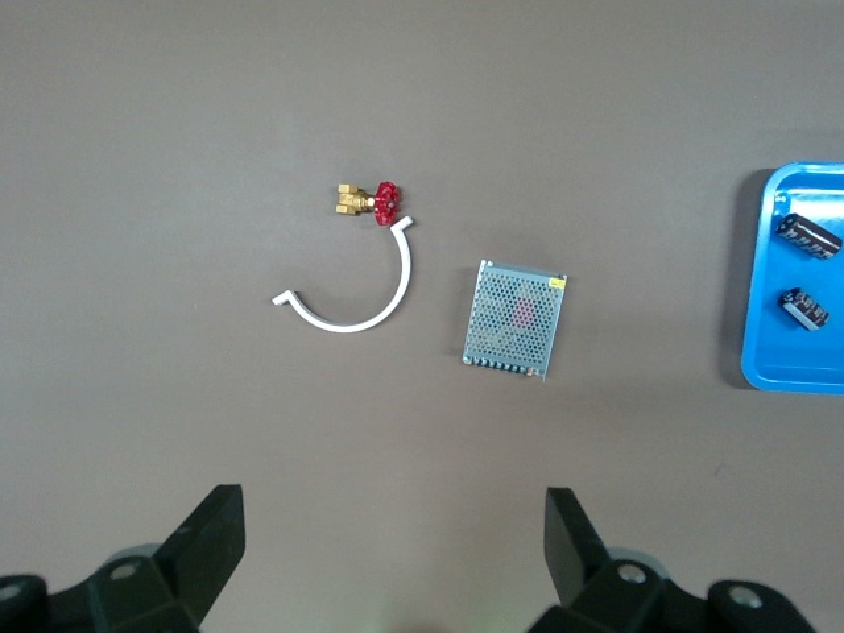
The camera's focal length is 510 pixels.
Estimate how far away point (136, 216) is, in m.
0.65
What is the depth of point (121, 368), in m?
0.68
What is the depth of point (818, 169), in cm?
56.3
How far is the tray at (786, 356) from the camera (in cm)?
58.4
